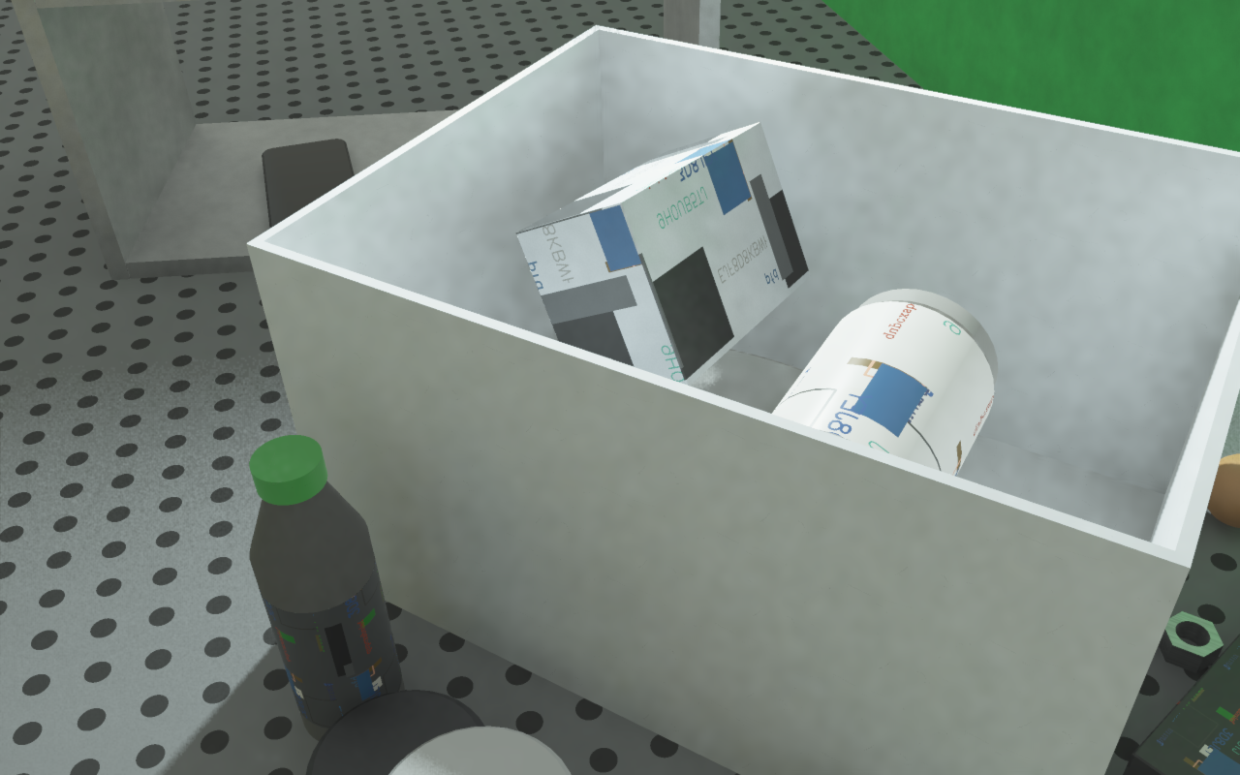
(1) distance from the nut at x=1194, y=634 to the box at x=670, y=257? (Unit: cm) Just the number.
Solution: 33.9
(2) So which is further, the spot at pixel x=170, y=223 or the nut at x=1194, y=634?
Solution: spot at pixel x=170, y=223
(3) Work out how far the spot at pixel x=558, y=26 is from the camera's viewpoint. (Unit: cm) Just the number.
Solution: 131.0
